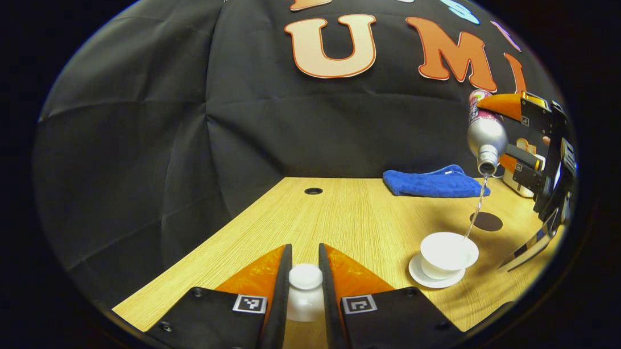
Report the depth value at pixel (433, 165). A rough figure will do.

Close to 22 inches.

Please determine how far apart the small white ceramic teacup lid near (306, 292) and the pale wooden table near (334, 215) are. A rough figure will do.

Somewhere around 13 inches.

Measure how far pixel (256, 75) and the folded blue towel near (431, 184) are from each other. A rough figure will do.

Somewhere around 27 inches.

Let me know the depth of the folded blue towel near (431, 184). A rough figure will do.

Around 18 inches.

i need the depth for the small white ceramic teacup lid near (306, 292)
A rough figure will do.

Close to 4 inches.

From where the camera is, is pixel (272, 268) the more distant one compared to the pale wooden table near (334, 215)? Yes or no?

No.

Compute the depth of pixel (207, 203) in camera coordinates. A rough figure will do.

Estimated at 23 inches.

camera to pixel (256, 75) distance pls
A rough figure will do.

The depth is 21 inches.

